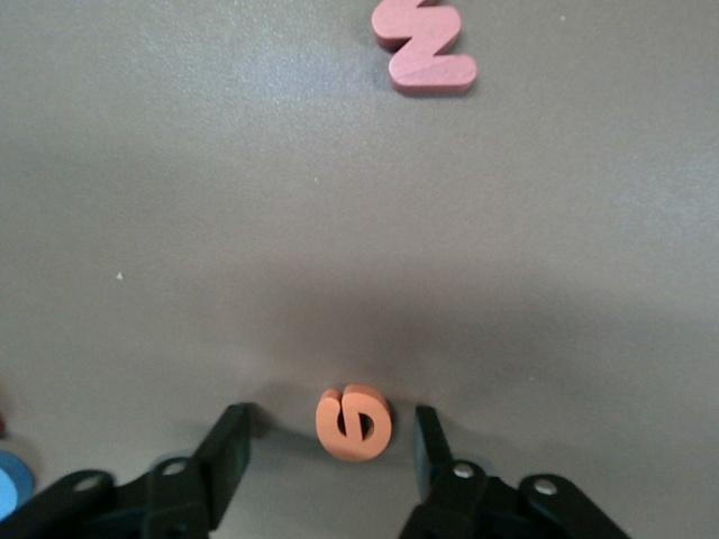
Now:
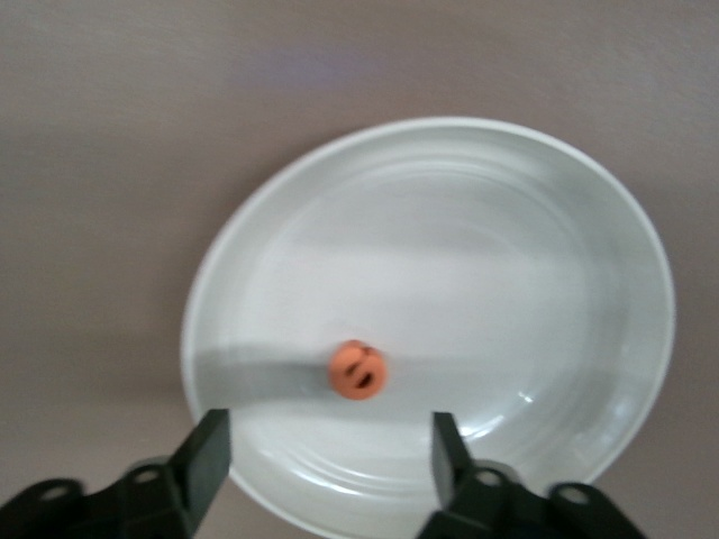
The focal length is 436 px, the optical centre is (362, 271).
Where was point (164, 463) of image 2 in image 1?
on the gripper
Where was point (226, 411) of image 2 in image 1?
on the gripper
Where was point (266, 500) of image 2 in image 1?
out of view
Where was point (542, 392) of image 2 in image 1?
out of view
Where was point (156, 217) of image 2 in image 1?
out of view
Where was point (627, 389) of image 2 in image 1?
out of view
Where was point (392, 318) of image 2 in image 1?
out of view
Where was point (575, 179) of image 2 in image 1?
out of view
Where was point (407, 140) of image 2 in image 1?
out of view
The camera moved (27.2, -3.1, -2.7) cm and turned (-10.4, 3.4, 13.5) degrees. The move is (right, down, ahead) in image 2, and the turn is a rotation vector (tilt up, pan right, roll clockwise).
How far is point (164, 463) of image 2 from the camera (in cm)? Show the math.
In image 1: it moves with the camera, so can't triangulate
Estimated depth ≈ 11.8 cm
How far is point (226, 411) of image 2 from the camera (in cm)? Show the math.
In image 1: it moves with the camera, so can't triangulate
Estimated depth ≈ 15.1 cm
